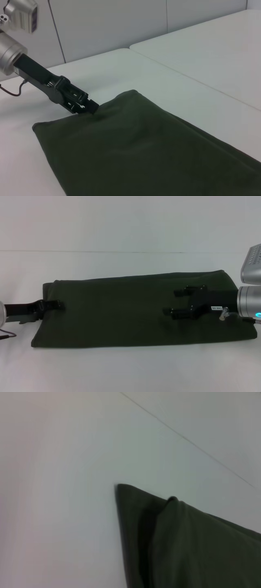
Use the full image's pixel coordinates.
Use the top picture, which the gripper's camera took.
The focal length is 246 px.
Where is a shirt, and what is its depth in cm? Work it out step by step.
Position in the image: (143, 151)
Endpoints: (39, 142), (225, 142)
Size in pixels = 225 − 39 = 186 px
Actual size ≈ 29.6 cm
Depth = focal length × actual size ÷ size in pixels = 246 × 29.6 ÷ 186 = 39.1 cm
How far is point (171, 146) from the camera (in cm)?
37.2
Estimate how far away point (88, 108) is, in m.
0.47
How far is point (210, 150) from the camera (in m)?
0.36
